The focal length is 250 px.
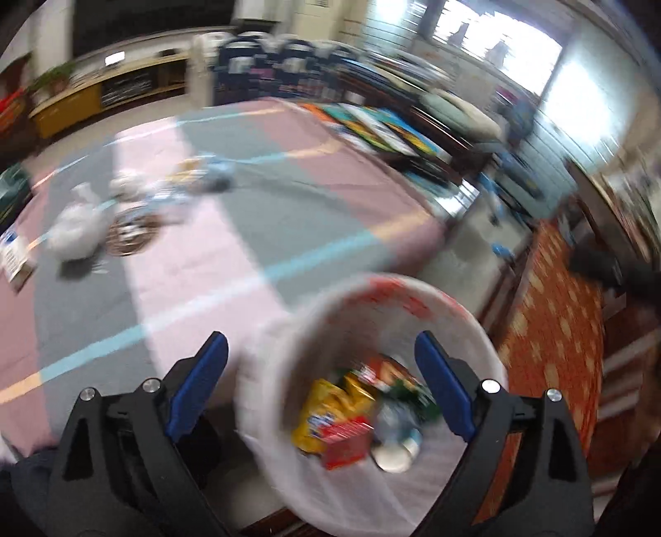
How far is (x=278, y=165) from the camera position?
1.224 feet

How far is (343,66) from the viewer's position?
673 mm

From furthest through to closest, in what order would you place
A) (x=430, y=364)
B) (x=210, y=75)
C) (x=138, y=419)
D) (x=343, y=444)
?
1. (x=210, y=75)
2. (x=343, y=444)
3. (x=430, y=364)
4. (x=138, y=419)

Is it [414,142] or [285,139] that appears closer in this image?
[285,139]

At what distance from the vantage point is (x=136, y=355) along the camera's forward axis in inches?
6.77

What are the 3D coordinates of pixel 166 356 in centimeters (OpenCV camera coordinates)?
(-13.3, 7.9, 18.1)

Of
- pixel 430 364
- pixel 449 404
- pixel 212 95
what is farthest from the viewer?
pixel 212 95

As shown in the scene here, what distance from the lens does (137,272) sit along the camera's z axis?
21.7 cm

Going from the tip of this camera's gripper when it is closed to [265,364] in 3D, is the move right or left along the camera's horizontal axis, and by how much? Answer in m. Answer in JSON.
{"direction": "left", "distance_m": 0.044}

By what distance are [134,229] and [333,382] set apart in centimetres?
32.2

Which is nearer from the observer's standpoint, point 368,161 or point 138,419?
point 138,419

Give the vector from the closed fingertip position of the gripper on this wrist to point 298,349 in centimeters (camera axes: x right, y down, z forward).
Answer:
(-1.9, 3.8, 7.9)

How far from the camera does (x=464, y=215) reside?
1.516 ft

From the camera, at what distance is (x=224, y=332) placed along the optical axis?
0.209 meters

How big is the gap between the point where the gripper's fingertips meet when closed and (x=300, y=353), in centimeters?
9.4

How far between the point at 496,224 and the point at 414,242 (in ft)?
5.108

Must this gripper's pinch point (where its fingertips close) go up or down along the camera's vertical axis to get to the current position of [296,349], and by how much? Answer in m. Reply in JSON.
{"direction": "down", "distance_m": 0.037}

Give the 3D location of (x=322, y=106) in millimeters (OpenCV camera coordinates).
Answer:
(7, -379, 521)

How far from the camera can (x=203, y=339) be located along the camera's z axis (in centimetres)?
20.0

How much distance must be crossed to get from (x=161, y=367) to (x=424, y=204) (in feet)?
1.376

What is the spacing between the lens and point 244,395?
0.646 feet

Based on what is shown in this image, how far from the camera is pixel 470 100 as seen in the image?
2412 mm

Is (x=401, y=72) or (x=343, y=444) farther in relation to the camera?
(x=401, y=72)

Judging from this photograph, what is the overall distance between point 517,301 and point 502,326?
0.097 metres

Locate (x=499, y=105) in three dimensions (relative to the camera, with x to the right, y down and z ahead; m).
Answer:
(1.235, -1.095, 1.150)

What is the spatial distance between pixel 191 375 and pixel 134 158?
0.429 meters

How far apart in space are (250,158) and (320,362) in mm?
318
